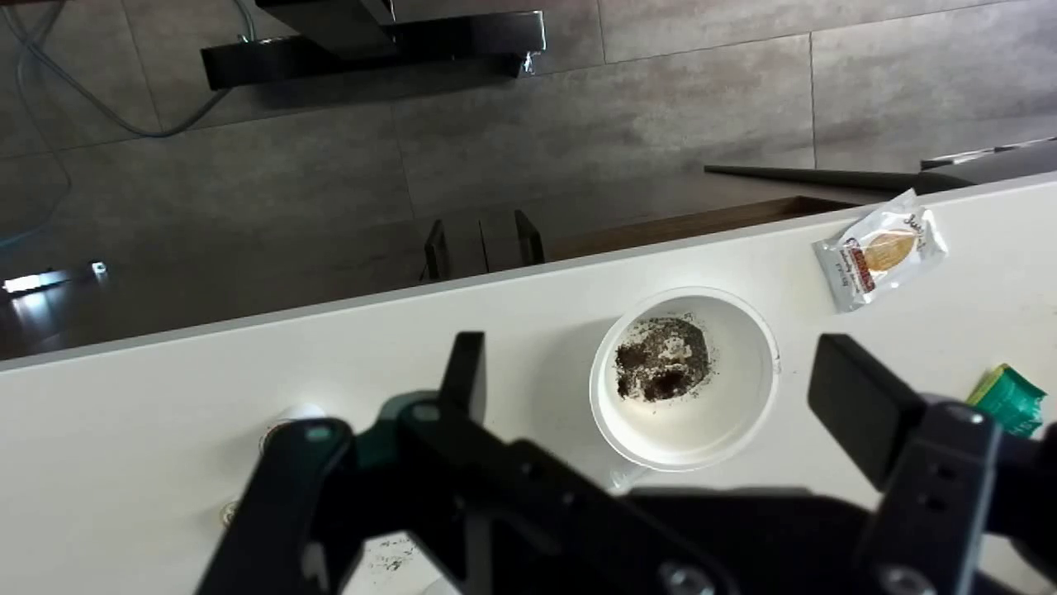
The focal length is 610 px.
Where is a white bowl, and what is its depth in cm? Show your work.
Location: (731, 373)
Edges: (654, 468), (713, 289)
Apparent size = √((713 − 654)² + (468 − 289)²) = 188 px
Real size ≈ 15.1 cm
Distance = focal length × real size ÷ apparent size = 610 × 15.1 ÷ 188 = 49.0 cm
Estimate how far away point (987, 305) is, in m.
0.544
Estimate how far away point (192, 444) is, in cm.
50.1
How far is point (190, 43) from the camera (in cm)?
119.9
